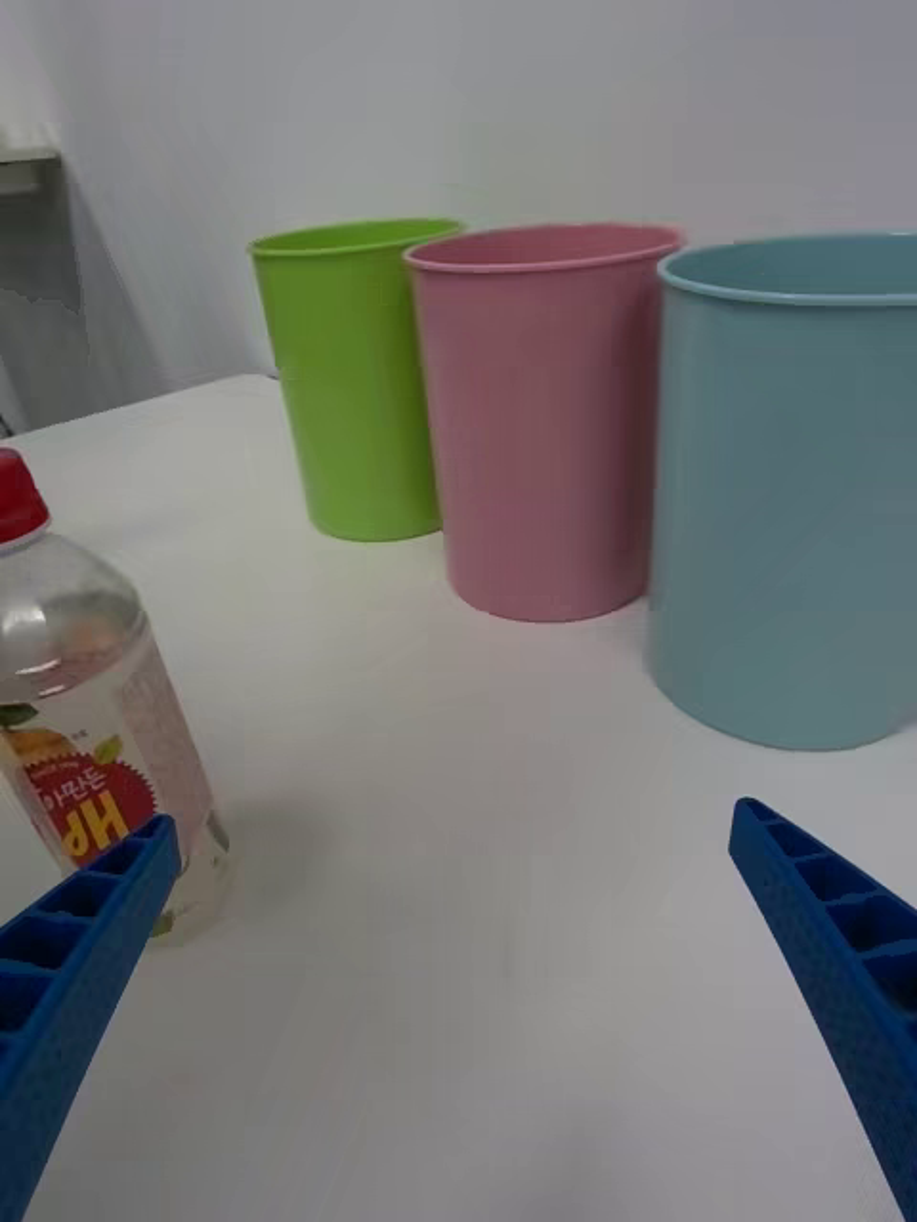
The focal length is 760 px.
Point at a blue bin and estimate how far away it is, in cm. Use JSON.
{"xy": [784, 537], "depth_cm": 32.0}
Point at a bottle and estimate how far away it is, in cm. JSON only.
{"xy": [90, 728], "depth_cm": 25.8}
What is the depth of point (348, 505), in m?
0.60
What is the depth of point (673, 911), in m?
0.31
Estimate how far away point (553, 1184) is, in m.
0.23
